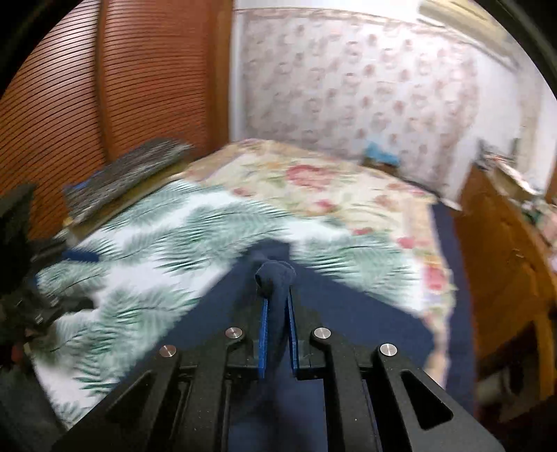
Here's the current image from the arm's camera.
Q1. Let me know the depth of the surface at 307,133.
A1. Roughly 1.89 m

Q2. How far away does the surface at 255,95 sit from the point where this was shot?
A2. Roughly 1.82 m

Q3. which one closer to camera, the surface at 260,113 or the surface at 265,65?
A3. The surface at 265,65

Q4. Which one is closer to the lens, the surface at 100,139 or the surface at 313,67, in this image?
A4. The surface at 100,139

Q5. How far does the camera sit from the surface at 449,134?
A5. Roughly 1.26 m

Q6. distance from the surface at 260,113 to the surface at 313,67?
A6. Roughly 0.72 m

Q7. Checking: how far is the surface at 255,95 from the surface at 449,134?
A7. Roughly 1.83 m

